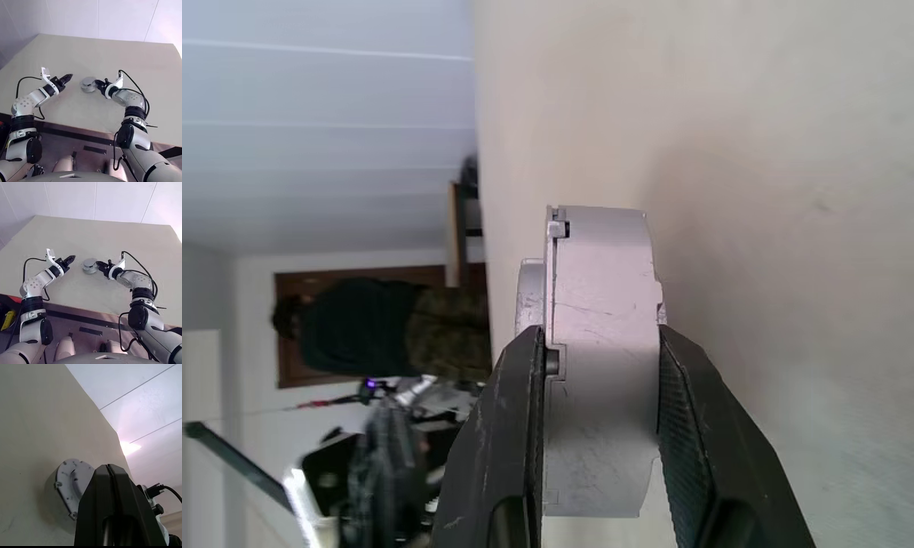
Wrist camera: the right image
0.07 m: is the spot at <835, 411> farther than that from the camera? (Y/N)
Y

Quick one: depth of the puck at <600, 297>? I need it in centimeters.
around 9.0 cm

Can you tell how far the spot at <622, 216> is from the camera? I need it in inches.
around 4.2 in

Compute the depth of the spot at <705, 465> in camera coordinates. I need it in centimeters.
around 6.5 cm

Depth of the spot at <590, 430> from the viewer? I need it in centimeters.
around 8.7 cm

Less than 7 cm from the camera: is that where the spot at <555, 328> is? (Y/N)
N

